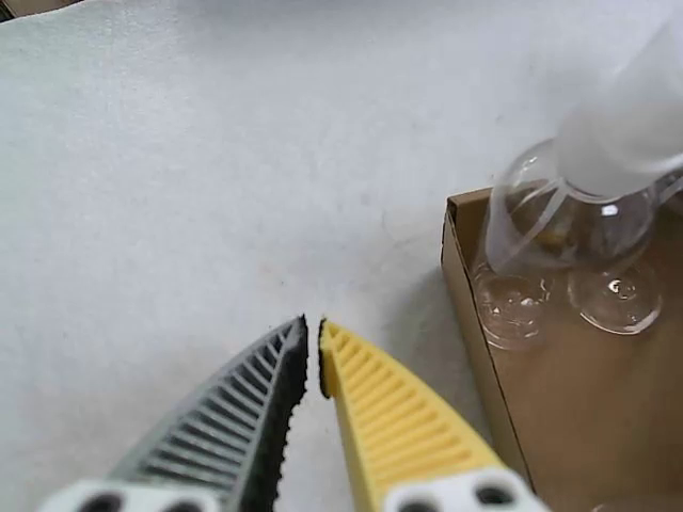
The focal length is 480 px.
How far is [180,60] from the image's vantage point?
34.9cm

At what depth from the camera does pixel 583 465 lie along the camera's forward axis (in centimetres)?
18.4

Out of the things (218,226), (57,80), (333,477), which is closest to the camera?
(333,477)

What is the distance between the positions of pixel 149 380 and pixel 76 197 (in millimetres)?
138

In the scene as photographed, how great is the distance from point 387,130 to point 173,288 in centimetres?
14.8

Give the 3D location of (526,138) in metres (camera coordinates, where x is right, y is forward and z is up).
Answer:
(0.100, 0.259, 0.065)

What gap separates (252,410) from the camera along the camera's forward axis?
0.329 ft

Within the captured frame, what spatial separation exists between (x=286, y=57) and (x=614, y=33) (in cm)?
20.3

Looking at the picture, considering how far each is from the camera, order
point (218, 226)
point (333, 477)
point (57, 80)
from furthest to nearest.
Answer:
point (57, 80)
point (218, 226)
point (333, 477)

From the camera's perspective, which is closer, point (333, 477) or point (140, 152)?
point (333, 477)

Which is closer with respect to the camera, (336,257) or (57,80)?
(336,257)

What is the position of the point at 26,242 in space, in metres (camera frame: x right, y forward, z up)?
(-0.184, 0.284, 0.009)

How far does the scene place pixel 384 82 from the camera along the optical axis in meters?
0.298

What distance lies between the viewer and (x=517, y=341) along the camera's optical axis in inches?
8.18

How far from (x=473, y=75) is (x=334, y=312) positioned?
16.8cm

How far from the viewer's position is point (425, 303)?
0.726ft

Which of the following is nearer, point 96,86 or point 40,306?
point 40,306

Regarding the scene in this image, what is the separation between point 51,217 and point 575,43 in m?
0.330

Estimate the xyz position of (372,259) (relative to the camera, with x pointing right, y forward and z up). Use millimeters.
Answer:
(17, 238, -1)

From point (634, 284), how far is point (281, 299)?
6.30 inches

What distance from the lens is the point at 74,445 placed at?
215 mm

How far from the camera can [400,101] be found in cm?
28.8

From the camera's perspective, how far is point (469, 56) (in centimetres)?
29.5
